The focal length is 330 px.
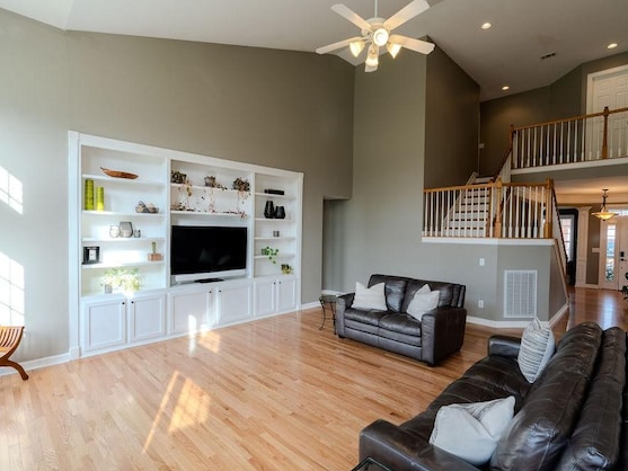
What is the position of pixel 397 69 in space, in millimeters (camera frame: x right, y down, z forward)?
(1680, -3325, 6542)

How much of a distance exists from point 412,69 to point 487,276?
413 centimetres

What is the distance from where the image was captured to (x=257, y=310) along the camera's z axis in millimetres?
5671

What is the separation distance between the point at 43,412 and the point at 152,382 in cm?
82

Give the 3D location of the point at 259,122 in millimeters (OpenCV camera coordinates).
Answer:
(-900, -1910, 5627)

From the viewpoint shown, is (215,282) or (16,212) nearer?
(16,212)

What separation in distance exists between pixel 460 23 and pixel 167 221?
595 centimetres

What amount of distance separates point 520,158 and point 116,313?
8.09 meters

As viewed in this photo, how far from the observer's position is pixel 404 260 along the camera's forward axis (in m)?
6.44

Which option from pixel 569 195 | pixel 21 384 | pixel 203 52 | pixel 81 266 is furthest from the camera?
pixel 569 195

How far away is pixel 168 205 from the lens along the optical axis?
4613 mm

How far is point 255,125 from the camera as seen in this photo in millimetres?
5572

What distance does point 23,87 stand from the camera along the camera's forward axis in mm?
3620

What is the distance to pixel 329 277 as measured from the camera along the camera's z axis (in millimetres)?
7848

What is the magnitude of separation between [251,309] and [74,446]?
128 inches

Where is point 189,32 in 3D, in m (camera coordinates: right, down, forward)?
(-1.63, -2.69, 4.46)

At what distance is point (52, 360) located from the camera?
3823mm

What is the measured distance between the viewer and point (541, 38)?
618 centimetres

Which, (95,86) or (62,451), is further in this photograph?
(95,86)

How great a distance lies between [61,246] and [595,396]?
4.79m

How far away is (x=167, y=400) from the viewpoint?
300 cm

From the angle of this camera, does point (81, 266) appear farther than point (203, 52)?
No

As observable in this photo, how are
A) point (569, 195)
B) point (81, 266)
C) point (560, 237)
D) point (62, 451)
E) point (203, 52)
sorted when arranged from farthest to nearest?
point (569, 195)
point (560, 237)
point (203, 52)
point (81, 266)
point (62, 451)
